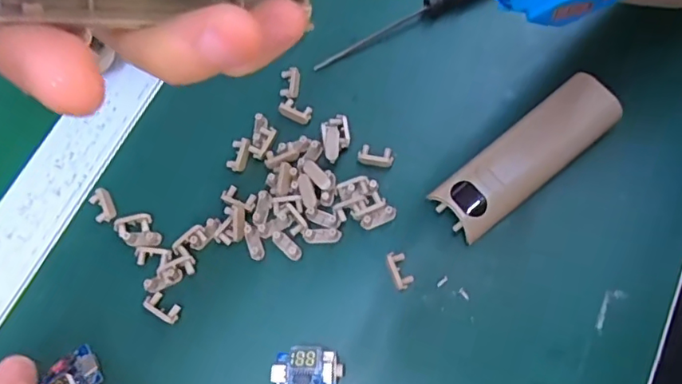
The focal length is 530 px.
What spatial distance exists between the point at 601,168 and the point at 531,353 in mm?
102

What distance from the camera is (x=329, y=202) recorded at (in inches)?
11.18

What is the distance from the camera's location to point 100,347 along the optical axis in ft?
0.891

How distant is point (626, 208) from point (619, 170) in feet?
0.067

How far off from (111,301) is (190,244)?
0.158 ft

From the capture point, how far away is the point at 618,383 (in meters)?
0.242

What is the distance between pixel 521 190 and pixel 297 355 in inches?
5.44

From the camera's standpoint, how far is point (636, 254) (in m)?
0.261

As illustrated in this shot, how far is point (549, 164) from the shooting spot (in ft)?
0.891

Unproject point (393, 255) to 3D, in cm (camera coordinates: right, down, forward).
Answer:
(2.7, 3.2, 27.1)

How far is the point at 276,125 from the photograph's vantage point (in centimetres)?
30.4

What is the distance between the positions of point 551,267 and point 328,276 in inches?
4.48

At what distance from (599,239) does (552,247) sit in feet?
0.080

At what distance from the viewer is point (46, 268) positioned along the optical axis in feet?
0.925

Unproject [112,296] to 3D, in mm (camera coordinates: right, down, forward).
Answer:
(-117, 54, 279)

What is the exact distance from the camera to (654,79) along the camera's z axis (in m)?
0.273

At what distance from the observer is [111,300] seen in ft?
0.915

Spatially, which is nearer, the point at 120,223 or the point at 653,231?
the point at 653,231

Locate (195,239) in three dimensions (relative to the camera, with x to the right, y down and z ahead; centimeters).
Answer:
(-7.5, 2.5, 28.2)
